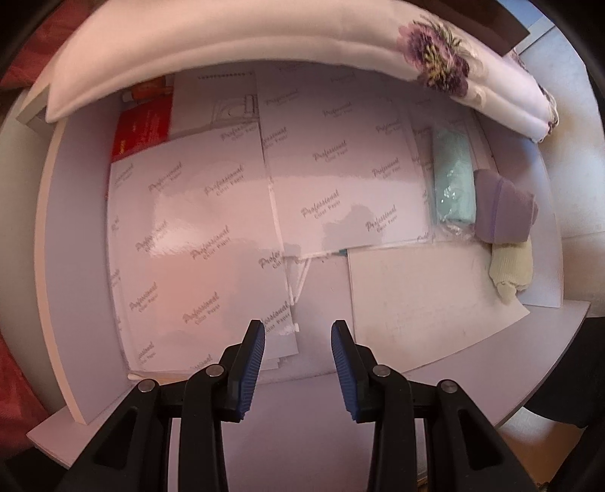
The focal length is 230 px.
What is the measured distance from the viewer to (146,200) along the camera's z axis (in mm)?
177

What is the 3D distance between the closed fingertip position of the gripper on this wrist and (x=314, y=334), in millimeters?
72

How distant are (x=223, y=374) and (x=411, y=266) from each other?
0.650ft

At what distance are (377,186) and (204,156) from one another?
0.543 ft

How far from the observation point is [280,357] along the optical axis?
0.188m

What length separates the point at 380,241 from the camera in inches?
8.05

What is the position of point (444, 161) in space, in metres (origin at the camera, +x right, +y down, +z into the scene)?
(0.157, -0.105, 0.198)

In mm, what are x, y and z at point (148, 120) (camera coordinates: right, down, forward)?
(-165, -151, 179)

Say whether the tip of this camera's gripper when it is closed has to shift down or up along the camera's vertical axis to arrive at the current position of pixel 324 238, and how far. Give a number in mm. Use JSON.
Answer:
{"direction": "up", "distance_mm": 52}

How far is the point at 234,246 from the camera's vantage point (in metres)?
0.187

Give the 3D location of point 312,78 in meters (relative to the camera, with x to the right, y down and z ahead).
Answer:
(0.015, -0.204, 0.205)

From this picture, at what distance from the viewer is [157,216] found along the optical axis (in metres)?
0.178

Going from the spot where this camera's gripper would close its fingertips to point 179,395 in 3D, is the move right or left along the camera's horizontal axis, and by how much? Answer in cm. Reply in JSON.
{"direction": "left", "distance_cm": 4.2}

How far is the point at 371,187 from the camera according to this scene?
0.670 feet

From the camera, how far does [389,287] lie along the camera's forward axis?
20.5 centimetres

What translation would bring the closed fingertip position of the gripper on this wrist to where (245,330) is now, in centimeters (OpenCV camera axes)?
(-4.5, 2.6, 5.4)

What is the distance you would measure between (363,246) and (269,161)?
114 mm

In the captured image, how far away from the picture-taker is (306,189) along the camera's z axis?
196 millimetres

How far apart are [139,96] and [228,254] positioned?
0.747ft

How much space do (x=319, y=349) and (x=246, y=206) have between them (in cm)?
13.9

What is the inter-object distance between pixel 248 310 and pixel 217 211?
8.7cm

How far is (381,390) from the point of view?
0.065 meters
